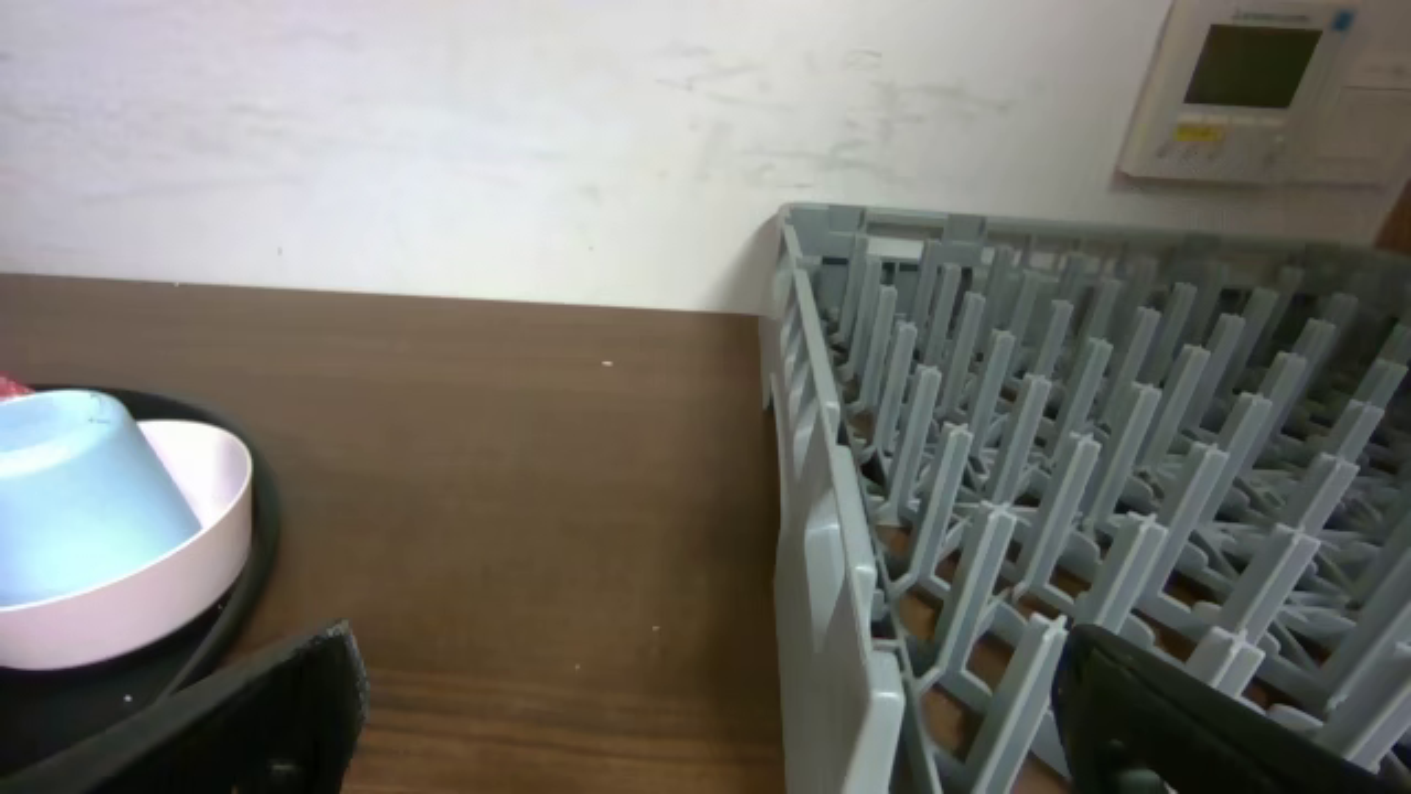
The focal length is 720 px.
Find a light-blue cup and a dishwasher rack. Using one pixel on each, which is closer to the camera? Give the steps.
Light-blue cup: at (95, 514), depth ≈ 26.5 cm
Dishwasher rack: at (1070, 464), depth ≈ 29.9 cm
Compare the depths: 26.5 < 29.9
Answer: light-blue cup
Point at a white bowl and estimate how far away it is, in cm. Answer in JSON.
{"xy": [76, 629], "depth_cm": 26.0}
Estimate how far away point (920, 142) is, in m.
0.550
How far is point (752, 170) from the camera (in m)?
0.562
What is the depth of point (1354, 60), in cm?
50.6
